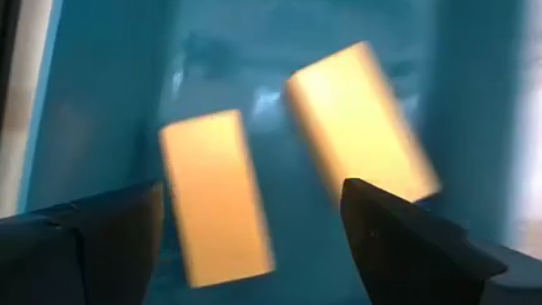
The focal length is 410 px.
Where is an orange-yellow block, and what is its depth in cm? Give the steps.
Position in the image: (226, 244)
Edges: (200, 117), (233, 279)
Span in pixels = √((233 − 200)² + (279 − 117)²) = 165 px
Physical span ≈ 5.6 cm
Depth = focal length × physical span / span in pixels = 410 × 5.6 / 165 = 13.9 cm
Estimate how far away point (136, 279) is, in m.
0.083
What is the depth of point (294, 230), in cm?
17.2
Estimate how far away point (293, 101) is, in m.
0.148
